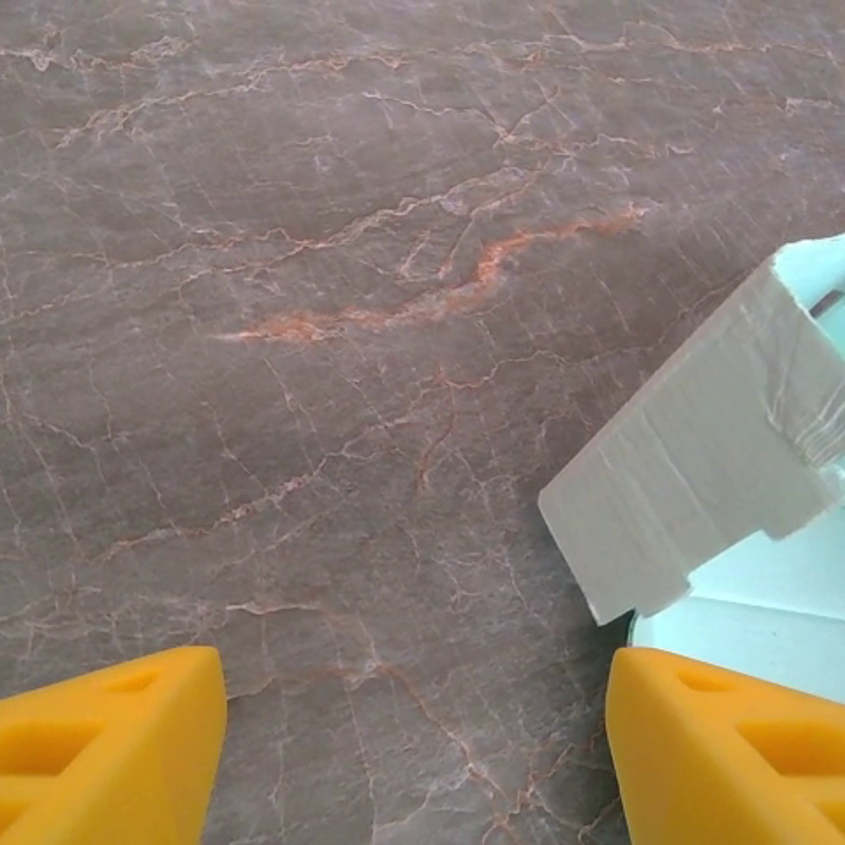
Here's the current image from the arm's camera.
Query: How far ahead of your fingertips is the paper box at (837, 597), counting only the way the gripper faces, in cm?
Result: 11.1cm or so.
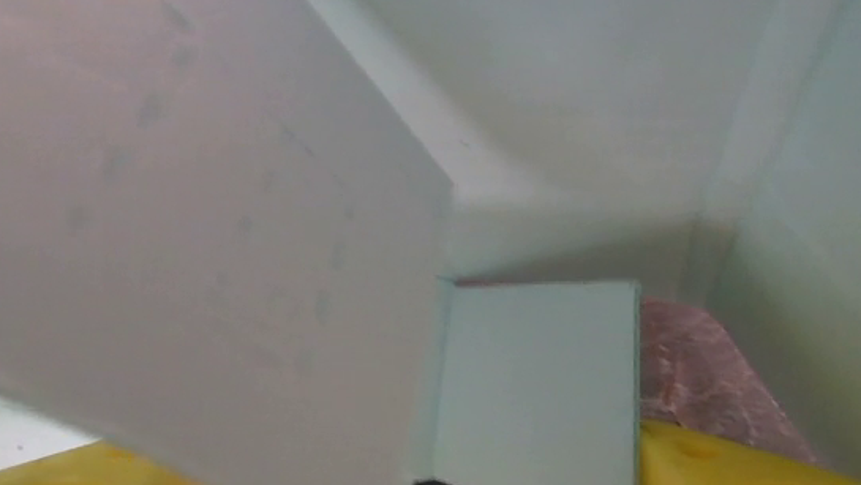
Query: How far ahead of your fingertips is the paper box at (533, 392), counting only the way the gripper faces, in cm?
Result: 1.1cm or so.
